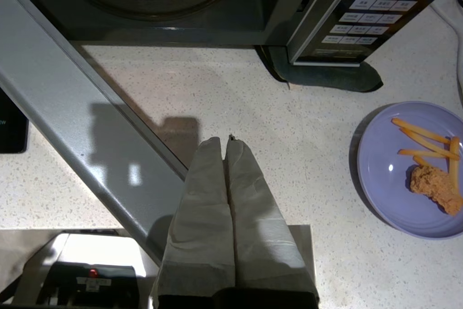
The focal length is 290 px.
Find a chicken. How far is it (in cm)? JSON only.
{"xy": [430, 184], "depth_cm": 39.9}
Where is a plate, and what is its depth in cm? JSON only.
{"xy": [406, 209], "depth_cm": 40.5}
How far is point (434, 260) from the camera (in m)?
0.404
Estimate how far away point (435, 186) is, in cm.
40.0
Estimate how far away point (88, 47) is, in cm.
42.7
